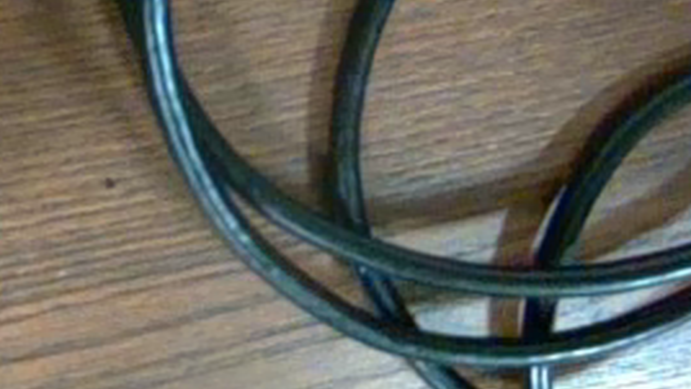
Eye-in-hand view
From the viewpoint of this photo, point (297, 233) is 5.6 inches away.
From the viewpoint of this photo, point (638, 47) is 6.6 inches away.
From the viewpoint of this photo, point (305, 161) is 5.9 inches away.
